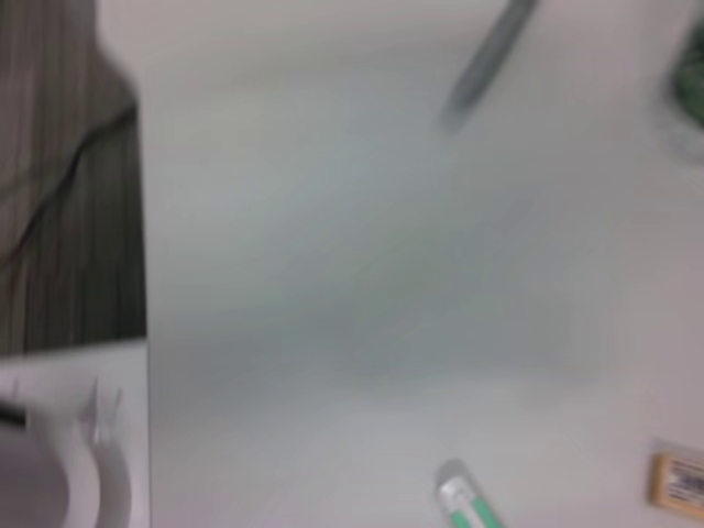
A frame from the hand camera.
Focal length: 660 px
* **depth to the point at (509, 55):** 39.5 centimeters
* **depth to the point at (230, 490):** 31.0 centimeters
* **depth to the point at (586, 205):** 35.3 centimeters
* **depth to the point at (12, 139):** 146.4 centimeters
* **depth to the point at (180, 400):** 32.8 centimeters
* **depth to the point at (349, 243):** 35.5 centimeters
